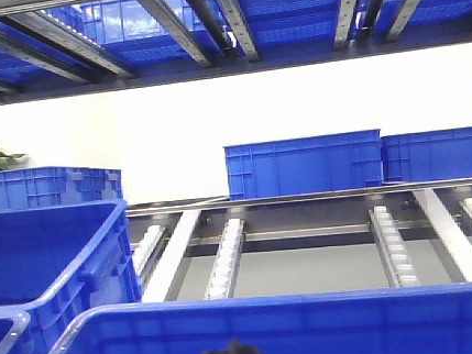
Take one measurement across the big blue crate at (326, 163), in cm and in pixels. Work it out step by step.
Real span ≈ 42.3 cm
Edges: (227, 174), (379, 157)
Span in pixels = √((379 − 227)² + (174 − 157)²) = 153 px
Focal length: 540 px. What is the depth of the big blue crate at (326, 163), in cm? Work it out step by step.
Depth = focal length × real span / span in pixels = 540 × 42.3 / 153 = 149.3 cm
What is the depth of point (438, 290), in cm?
47.0
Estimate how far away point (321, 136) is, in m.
1.506
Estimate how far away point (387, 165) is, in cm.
180.8
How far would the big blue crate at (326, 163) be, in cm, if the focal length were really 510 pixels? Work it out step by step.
Depth = focal length × real span / span in pixels = 510 × 42.3 / 153 = 141.0 cm
